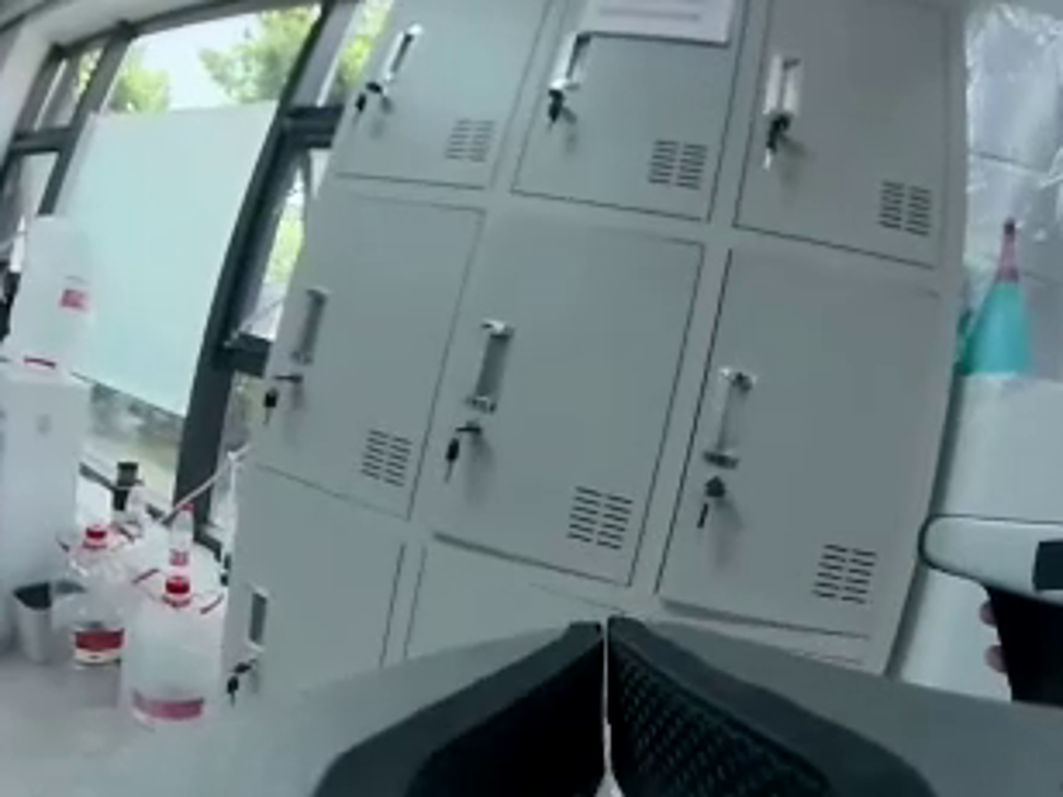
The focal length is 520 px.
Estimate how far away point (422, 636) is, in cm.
61.4
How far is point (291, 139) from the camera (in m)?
1.61
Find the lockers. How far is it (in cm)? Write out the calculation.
Position in the image: (605, 350)
Edge pixels: (519, 556), (597, 224)
Span in the image = √((597 - 519)² + (556 - 224)²) = 341 px
Actual span ≈ 41.8 cm
Depth = focal length × actual span / span in the image = 520 × 41.8 / 341 = 63.7 cm
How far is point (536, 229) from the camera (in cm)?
64.9
